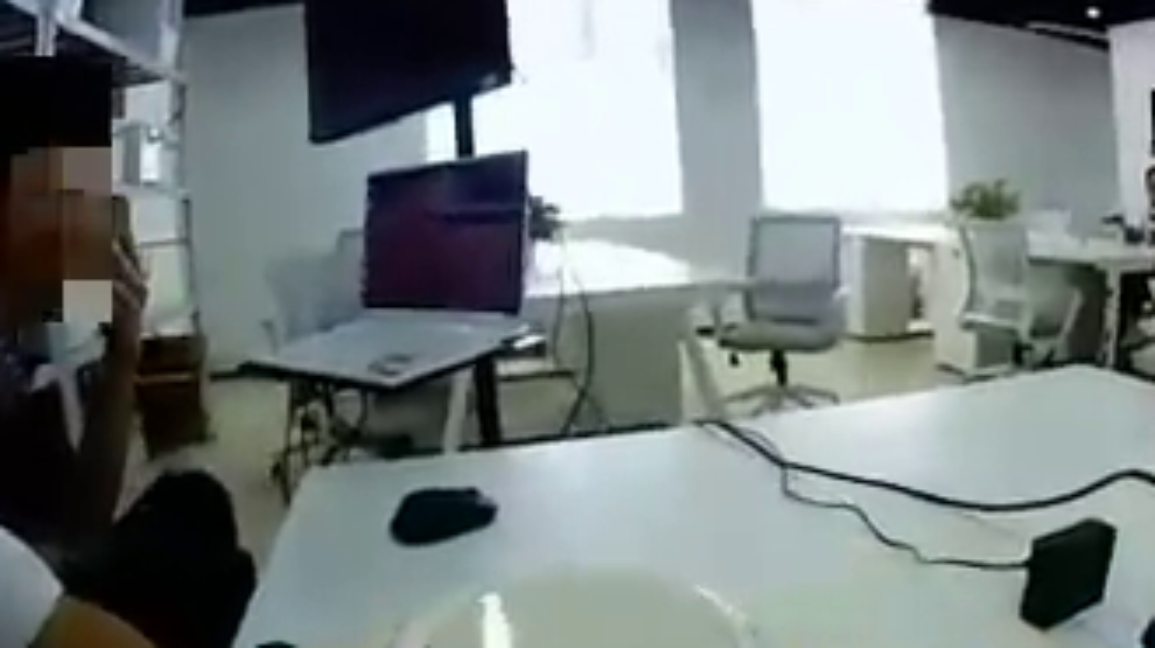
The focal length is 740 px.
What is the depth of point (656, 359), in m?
3.043
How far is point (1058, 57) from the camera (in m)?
5.137
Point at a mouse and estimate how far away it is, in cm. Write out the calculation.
Position in the image: (435, 513)
Opposite edges: (393, 516), (495, 516)
Apparent size = 495 − 393 = 102 px
Real size ≈ 9.2 cm
Distance = focal length × real size / apparent size = 740 × 9.2 / 102 = 66.7 cm
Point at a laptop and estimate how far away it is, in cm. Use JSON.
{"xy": [442, 225], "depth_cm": 106.4}
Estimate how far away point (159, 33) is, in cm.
277.8
